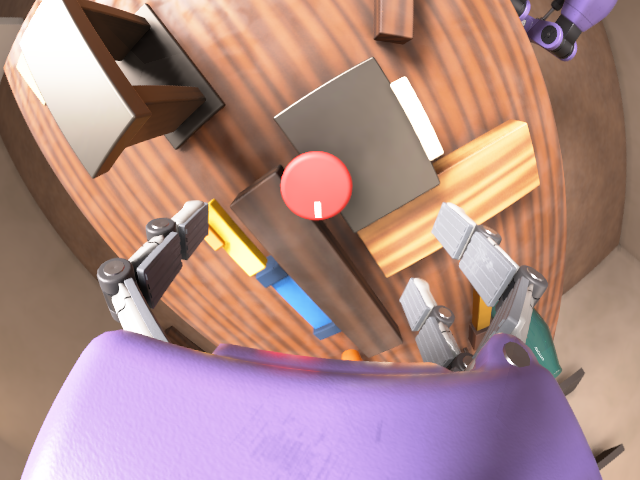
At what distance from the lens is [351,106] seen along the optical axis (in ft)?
0.571

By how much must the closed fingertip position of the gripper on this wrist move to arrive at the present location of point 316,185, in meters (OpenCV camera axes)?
(-0.002, -0.037, 0.033)

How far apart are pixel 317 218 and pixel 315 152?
4.9cm

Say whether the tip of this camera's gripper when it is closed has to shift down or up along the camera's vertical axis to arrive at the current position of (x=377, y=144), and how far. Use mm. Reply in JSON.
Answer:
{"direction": "up", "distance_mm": 72}

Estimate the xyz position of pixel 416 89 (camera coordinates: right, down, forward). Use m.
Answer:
(0.092, -0.143, 0.208)

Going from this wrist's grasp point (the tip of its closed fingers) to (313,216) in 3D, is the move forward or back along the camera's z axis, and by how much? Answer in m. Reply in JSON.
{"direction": "forward", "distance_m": 0.045}

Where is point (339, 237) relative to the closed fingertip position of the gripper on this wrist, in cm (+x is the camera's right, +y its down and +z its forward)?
(2.2, -0.1, 14.0)

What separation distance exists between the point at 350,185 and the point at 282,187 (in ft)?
0.159

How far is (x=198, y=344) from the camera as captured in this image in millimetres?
1590

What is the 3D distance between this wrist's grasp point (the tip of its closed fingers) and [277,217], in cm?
7.1

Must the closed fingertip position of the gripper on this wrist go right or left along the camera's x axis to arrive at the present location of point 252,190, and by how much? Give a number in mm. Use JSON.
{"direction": "left", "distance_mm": 52}

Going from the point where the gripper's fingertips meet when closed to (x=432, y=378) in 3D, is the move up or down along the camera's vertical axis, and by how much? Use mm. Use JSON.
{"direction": "down", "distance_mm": 23}

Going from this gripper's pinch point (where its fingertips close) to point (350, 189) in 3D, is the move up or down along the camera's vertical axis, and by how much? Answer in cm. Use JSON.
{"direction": "up", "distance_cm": 3.5}

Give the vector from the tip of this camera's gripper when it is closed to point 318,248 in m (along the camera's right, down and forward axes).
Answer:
(-0.001, 0.009, 0.076)

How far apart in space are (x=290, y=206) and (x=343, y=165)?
48 millimetres

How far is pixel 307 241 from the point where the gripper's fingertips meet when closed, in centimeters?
7.3

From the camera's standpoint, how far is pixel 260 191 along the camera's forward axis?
0.196 m

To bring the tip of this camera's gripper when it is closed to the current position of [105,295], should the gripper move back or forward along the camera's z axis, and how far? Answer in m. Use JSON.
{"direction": "back", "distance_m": 0.077}

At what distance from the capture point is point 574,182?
40.02 inches

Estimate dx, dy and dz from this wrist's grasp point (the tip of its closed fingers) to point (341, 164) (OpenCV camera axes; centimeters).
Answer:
(1.6, -5.1, 2.7)
